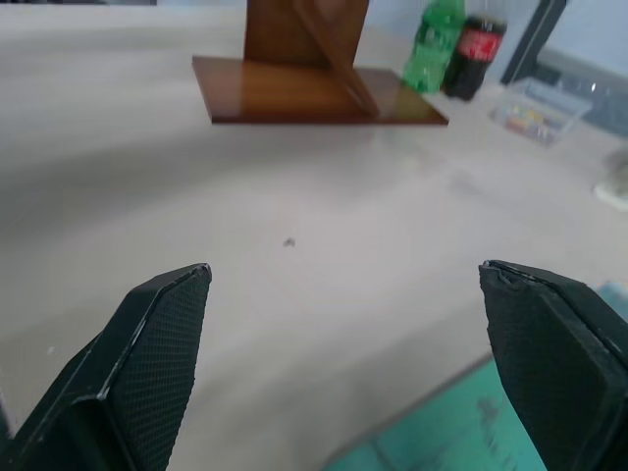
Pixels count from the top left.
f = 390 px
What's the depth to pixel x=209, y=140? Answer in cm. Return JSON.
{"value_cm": 36.4}
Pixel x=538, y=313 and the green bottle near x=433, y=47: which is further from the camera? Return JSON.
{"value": "green bottle near x=433, y=47"}
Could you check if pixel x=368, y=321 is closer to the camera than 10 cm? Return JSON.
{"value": false}
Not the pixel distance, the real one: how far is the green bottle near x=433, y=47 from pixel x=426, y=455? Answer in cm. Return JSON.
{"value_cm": 50.2}
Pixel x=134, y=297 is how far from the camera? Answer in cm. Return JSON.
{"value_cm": 7.3}
